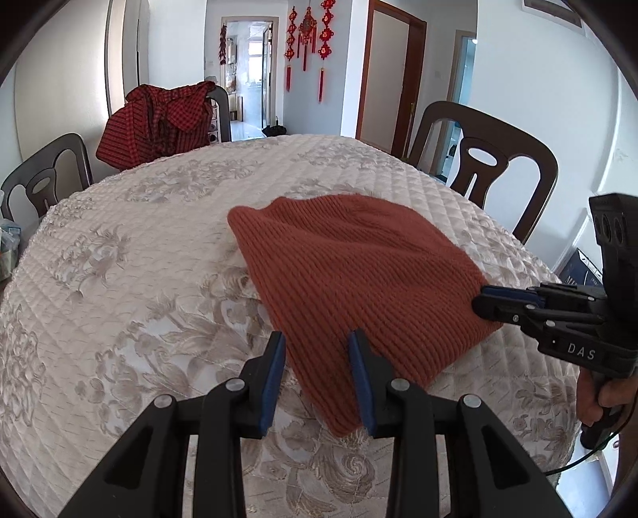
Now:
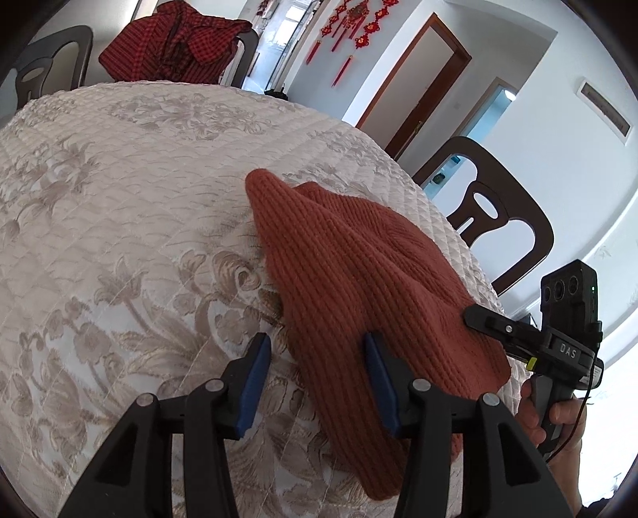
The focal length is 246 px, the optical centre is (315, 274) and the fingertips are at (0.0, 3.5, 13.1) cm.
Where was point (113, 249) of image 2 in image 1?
[154, 287]
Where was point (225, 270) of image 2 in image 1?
[231, 279]
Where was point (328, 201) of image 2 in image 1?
[295, 207]
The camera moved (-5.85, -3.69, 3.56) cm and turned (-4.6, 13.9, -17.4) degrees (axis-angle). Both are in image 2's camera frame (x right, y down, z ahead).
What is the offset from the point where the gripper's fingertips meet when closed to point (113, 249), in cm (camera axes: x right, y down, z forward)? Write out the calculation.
Match in image 1: (154, 287)
Lens distortion: too large to triangulate
Estimated depth ~ 11.2 cm
Right of the camera ~ -12.2 cm
Down from the camera ~ -1.5 cm
Offset = (right, down, depth) - fingertips = (-12.2, -1.5, 11.2) - (0.0, 3.5, 13.1) = (-12.2, -5.0, -1.9) cm
Would the fingertips close on that exact spot? no
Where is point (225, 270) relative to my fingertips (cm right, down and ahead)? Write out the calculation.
Match in image 1: (231, 279)
Lens distortion: small
Without the rotation = (231, 279) rotated by (4.6, -13.9, 17.4) degrees = (163, 220)
Disparity in x = 163 - 225 = -62 px
Pixels from centre = 163 - 315 = -152 px
Depth = (focal length * move right - pixels from centre * move ahead) / disparity = (246 * (-5.85) - (-152) * 3.56) / (-62) = (-1439.1 - (-541.12)) / (-62) = -897.98 / (-62) = 14.5 cm
Right of the camera ~ -5.5 cm
Down from the camera ~ -0.3 cm
Offset = (right, down, depth) - fingertips = (-5.5, -0.3, 14.5) - (0.0, 3.5, 13.1) = (-5.5, -3.8, 1.4) cm
Would the fingertips close on that exact spot? no
